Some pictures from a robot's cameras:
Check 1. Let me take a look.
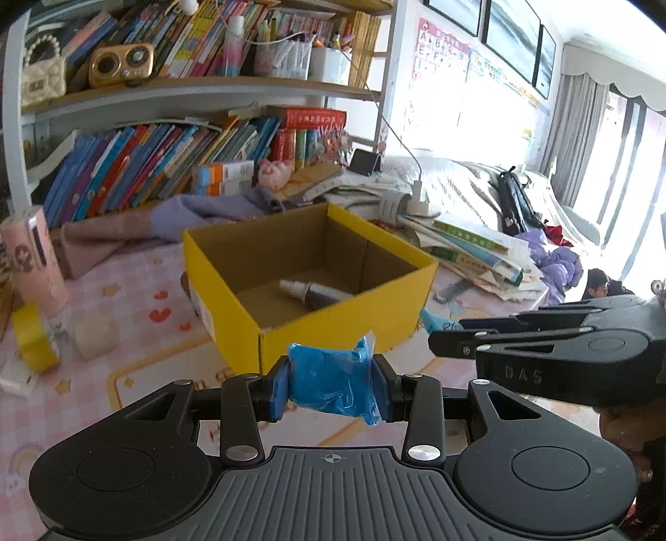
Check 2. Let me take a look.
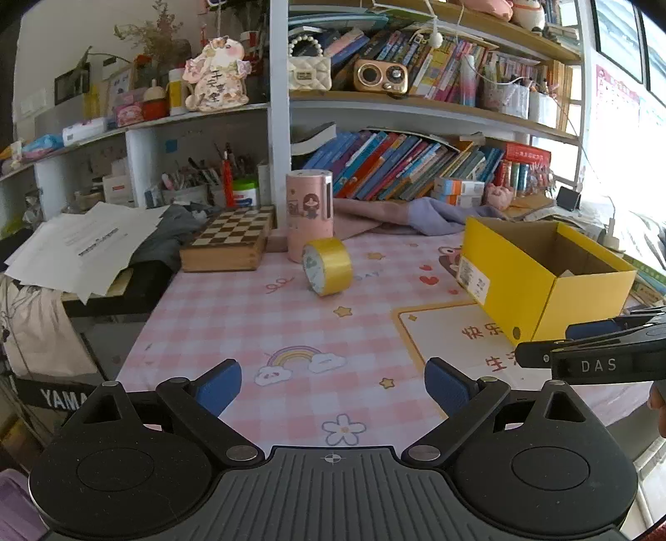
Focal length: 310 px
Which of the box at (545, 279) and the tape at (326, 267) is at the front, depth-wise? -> the box
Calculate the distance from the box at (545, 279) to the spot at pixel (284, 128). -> 59.5 cm
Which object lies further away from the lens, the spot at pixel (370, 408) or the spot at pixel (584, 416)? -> the spot at pixel (370, 408)
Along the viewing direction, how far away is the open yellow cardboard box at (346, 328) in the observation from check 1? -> 29.4 cm
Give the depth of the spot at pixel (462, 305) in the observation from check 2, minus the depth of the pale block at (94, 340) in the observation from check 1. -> 15.5 cm
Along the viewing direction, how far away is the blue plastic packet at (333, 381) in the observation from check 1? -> 13.1 cm
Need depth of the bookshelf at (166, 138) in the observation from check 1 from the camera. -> 57.2 cm
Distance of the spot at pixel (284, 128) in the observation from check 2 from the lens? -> 62.6 cm
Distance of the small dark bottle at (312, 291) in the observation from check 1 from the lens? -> 42.8 cm
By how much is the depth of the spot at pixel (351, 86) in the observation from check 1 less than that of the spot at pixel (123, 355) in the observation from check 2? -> 25.3 cm
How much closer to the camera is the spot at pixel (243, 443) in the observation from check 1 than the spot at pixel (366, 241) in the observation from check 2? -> 60.2 cm
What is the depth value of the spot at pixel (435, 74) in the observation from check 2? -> 66.3 cm
